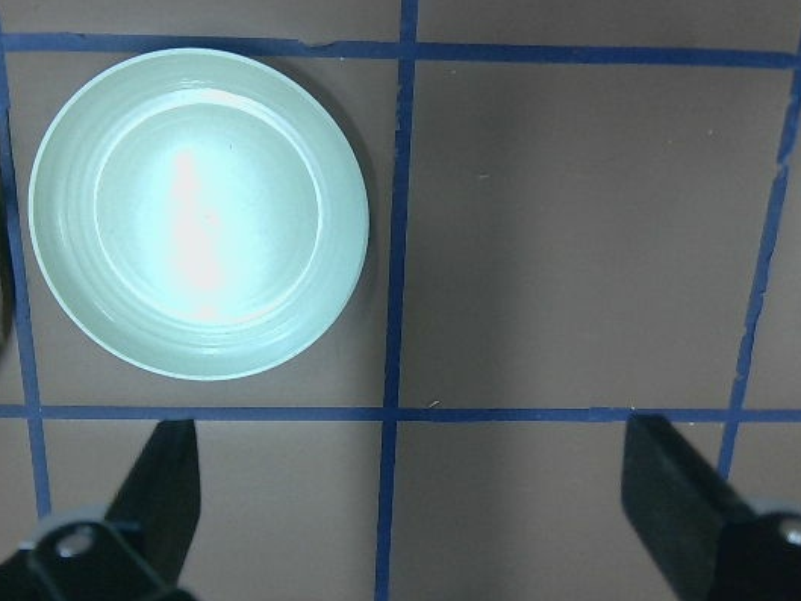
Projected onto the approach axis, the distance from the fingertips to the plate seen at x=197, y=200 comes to 27 centimetres.
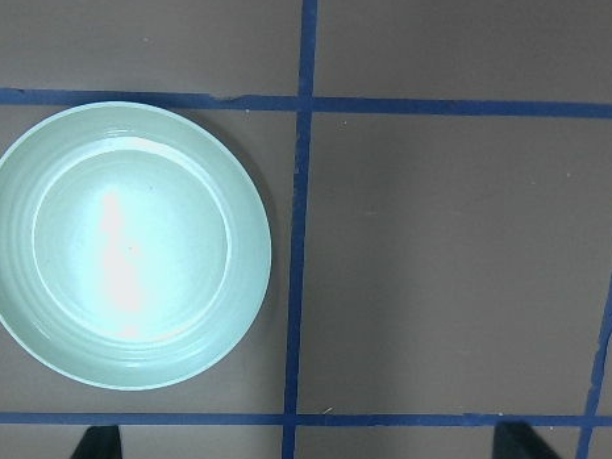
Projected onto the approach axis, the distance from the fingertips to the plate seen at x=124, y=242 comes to 27 centimetres.
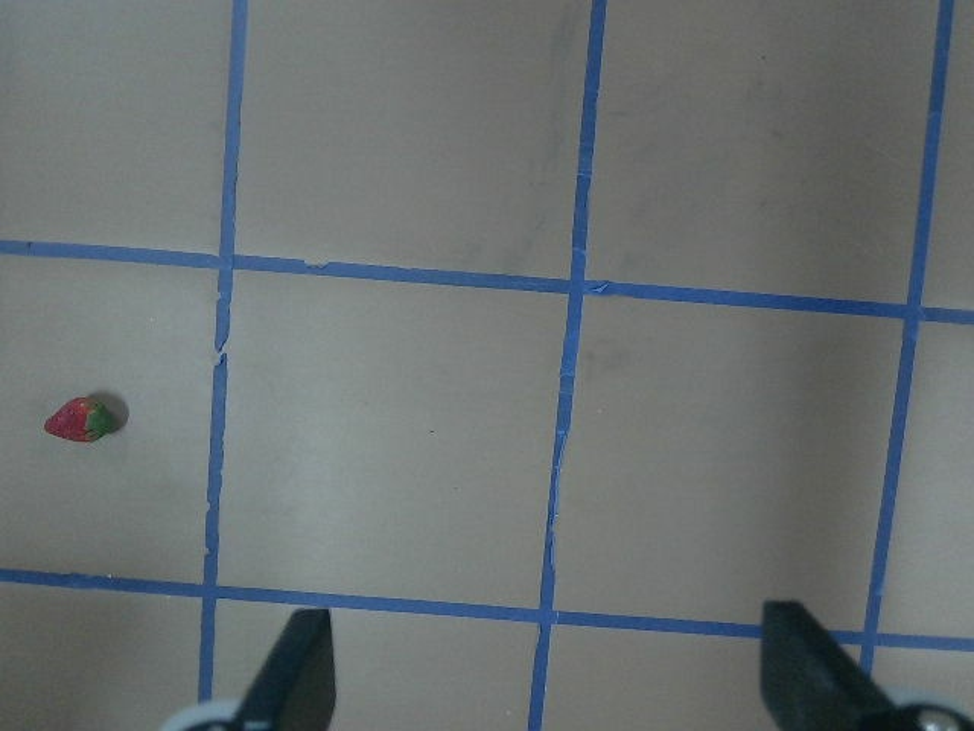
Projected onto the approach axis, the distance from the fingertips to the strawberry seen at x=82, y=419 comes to 31 centimetres.
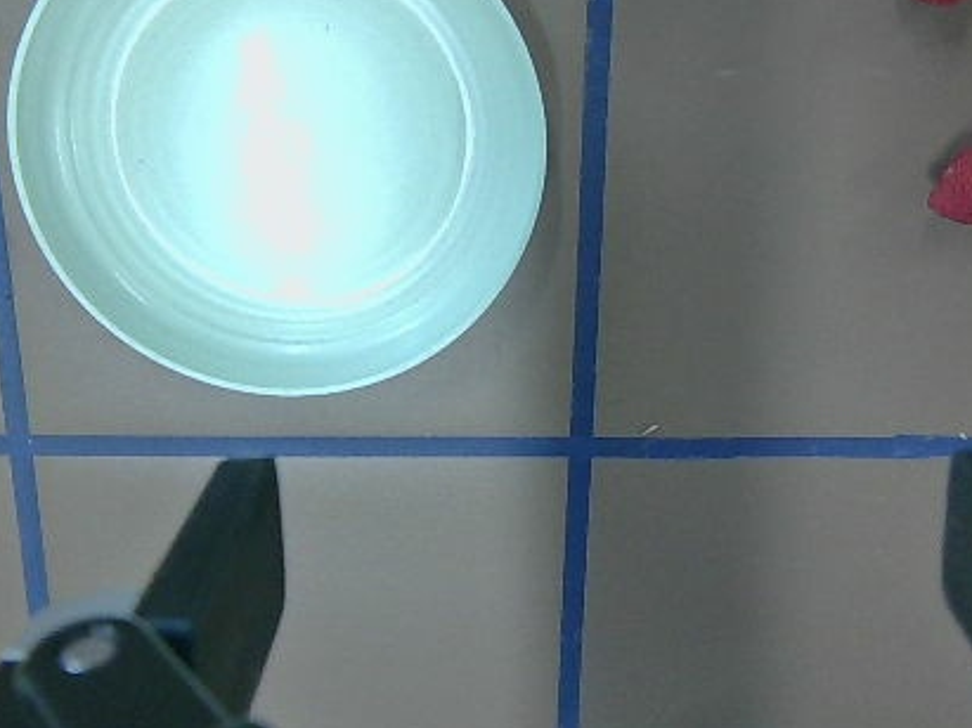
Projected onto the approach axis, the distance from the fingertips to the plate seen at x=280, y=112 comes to 27 centimetres.
